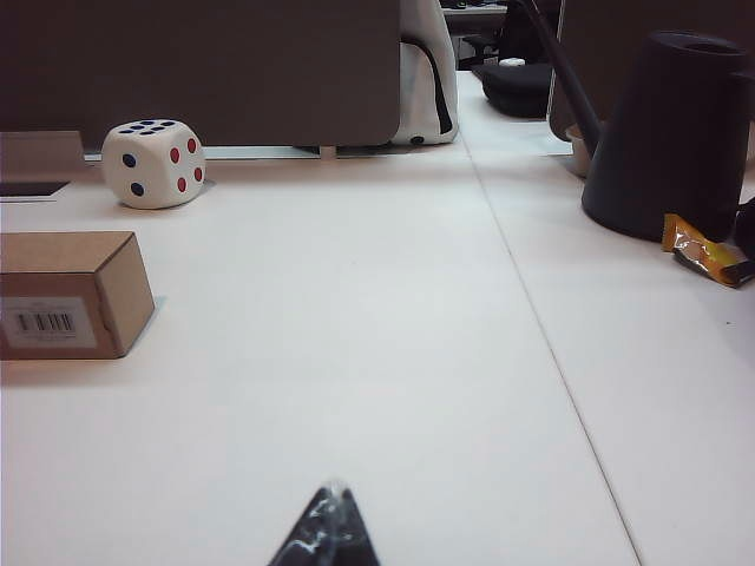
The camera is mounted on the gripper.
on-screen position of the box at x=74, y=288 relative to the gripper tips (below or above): above
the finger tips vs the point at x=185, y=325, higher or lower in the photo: lower
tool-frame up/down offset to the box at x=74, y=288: down 100 mm
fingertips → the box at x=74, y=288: 310 mm
